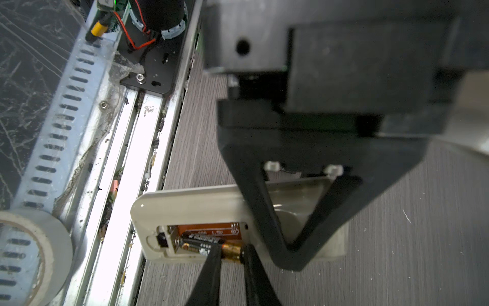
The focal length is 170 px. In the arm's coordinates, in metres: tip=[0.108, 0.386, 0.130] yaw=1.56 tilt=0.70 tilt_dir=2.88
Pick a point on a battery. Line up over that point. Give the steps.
Battery: at (201, 242)
Going straight down, the gripper lands at: (230, 252)
Offset right in the picture ~ -0.016 m
Offset up in the picture ~ 0.003 m
Picture right, in the arm's axes = (cos(yaw), sin(yaw)) = (cos(1.56), sin(1.56)) = (0.011, 1.000)
Picture up, in the arm's axes = (-sin(yaw), cos(yaw)) = (-1.000, 0.011)
Move = offset right * picture right + offset up * picture up = -0.016 * (0.011, 1.000) + 0.003 * (-1.000, 0.011) = (-0.003, -0.016) m
Goal = tip + move = (0.108, 0.386) + (-0.003, -0.016) = (0.105, 0.370) m
Length of the move = sqrt((-0.003)**2 + (-0.016)**2) = 0.016 m
Lined up already (within 0.02 m)? 0.016 < 0.02, so yes
